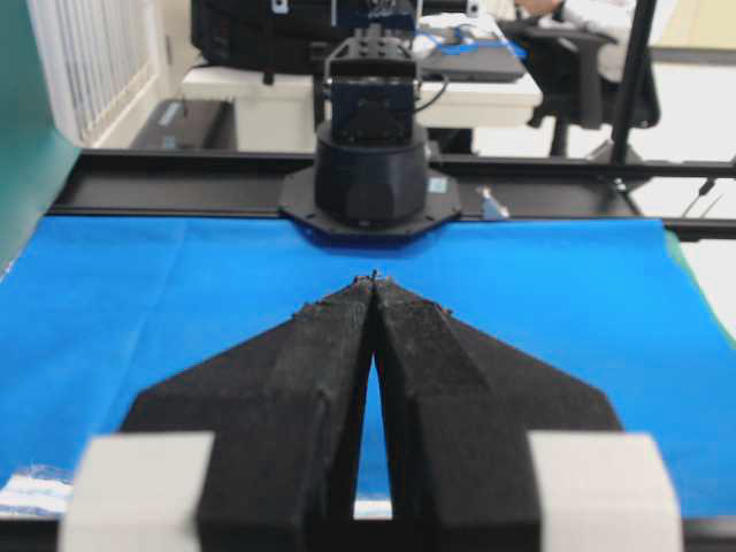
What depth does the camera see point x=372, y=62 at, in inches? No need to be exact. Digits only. 30
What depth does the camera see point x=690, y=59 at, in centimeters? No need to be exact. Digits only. 453
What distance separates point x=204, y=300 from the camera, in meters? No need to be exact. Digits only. 0.71
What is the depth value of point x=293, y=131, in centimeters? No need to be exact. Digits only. 155
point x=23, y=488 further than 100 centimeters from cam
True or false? False
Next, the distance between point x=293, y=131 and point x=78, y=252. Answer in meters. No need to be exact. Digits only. 0.83
